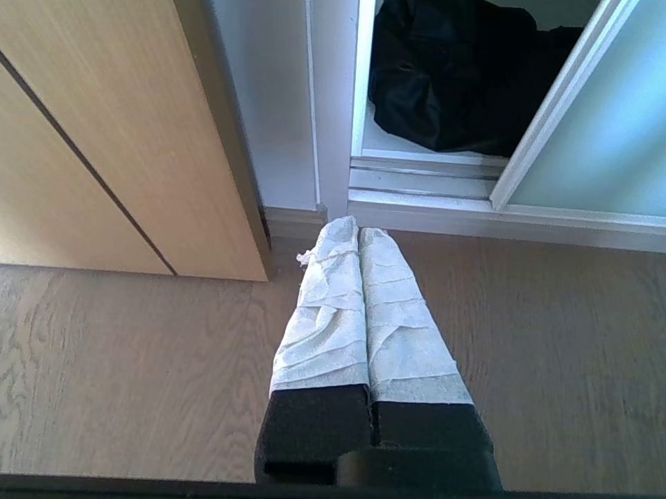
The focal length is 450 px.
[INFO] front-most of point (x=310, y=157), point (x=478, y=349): point (x=310, y=157)
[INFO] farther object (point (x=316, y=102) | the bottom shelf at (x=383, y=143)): bottom shelf at (x=383, y=143)
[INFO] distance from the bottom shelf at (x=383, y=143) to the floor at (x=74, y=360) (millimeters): 635
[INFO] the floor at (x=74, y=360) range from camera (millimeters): 709
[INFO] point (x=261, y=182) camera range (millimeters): 689
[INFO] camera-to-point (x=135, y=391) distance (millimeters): 690
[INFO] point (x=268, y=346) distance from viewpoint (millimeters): 726
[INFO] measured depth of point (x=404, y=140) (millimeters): 788
